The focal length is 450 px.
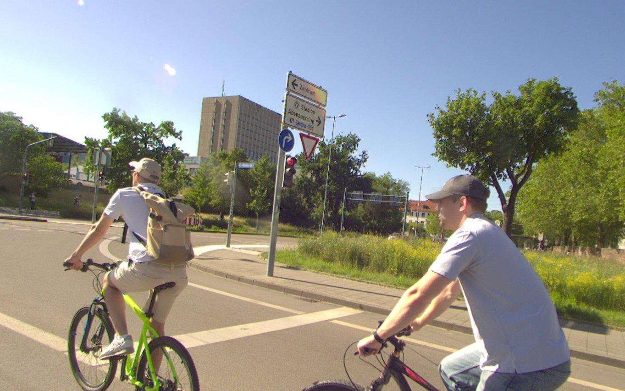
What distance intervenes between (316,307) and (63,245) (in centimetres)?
958

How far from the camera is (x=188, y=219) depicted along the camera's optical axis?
3.05 metres

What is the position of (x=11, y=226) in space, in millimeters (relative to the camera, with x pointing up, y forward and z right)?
(-1251, 19116, -12556)

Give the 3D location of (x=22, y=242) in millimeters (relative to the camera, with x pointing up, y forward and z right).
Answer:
(-1388, 13689, -8708)

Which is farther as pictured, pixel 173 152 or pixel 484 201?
pixel 173 152

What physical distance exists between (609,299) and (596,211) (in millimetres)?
41671

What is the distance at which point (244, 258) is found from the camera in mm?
15970

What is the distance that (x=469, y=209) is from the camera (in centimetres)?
209

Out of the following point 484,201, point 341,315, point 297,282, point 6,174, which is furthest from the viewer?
point 6,174

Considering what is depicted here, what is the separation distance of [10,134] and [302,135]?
37.8 metres

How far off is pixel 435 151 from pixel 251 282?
60.1 feet

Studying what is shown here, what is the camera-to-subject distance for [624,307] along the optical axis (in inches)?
425

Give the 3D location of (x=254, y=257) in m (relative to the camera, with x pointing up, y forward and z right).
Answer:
(-2.21, 16.69, -2.15)

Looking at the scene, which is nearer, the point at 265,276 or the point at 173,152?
the point at 265,276

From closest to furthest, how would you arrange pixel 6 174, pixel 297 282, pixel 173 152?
pixel 297 282 < pixel 6 174 < pixel 173 152

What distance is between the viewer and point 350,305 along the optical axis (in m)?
9.63

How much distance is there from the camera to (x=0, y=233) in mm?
15216

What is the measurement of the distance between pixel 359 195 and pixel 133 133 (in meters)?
35.0

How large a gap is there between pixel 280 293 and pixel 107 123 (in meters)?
48.4

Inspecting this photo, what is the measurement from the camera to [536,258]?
6.19ft

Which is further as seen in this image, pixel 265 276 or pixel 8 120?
pixel 8 120

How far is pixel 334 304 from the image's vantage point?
32.1 ft

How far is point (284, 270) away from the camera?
13604 mm
